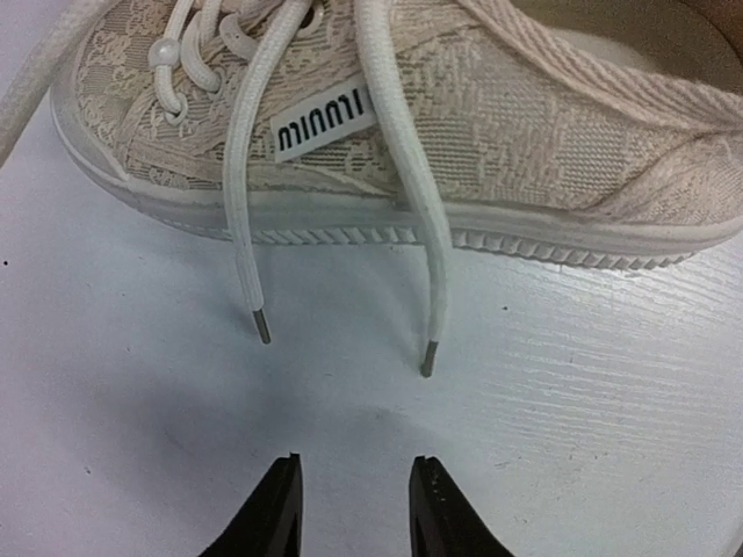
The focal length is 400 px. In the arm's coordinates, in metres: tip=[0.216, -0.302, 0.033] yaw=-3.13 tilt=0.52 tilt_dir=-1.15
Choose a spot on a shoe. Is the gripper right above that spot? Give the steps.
Shoe: at (548, 130)
Going straight down, the gripper lands at: (386, 425)
Gap right in the image ≈ 0.038 m
Gap up in the image ≈ 0.073 m
Image right, in the arm's axes = (cos(yaw), sin(yaw)) = (cos(-3.13), sin(-3.13)) = (-1.000, -0.012)
Image up, in the arm's axes = (-sin(yaw), cos(yaw)) = (0.012, -1.000)
Move = gap right × image right + gap up × image up = 0.038 × (-1.000, -0.012) + 0.073 × (0.012, -1.000) = (-0.037, -0.073) m
New position = tip + move = (0.216, -0.302) + (-0.037, -0.073) = (0.179, -0.375) m
Length of the move = √((-0.037)² + (-0.073)²) = 0.082 m
Lined up (within 0.02 m)? 0.082 ≥ 0.02, so no
